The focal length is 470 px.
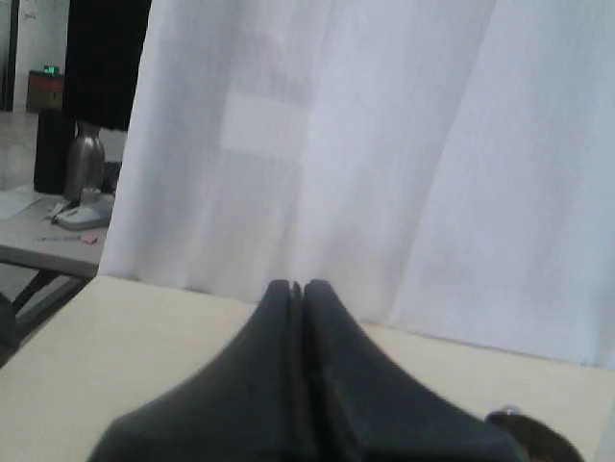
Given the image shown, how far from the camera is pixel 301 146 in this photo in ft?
2.114

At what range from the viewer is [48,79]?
300.6 cm

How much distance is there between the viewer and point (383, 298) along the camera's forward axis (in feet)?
2.304

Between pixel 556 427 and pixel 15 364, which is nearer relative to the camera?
pixel 15 364

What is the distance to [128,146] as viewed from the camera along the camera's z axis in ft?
2.118

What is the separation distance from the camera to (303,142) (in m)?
0.643

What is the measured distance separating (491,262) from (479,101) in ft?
0.755

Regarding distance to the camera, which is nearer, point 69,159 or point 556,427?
point 556,427

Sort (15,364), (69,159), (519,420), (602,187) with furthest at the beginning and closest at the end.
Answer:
(69,159), (602,187), (15,364), (519,420)

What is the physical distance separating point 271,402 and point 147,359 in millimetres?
508

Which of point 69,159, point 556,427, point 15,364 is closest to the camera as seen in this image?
point 15,364

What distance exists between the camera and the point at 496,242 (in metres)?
0.681

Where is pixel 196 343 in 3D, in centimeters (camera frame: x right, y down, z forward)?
(-13.1, 16.0, 57.0)

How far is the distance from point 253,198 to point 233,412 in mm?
606

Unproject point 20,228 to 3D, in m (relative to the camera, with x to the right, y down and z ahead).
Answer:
(-0.485, 0.032, 0.814)

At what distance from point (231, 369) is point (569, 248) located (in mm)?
724

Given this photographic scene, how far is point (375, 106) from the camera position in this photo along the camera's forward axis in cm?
63.1

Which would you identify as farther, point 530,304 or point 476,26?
point 530,304

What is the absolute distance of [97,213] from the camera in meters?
0.909

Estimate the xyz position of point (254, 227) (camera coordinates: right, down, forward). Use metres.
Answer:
(-0.073, 0.025, 0.672)

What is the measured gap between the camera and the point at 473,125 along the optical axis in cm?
63.8

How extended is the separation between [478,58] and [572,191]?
22.8 cm

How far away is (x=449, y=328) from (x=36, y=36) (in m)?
3.283
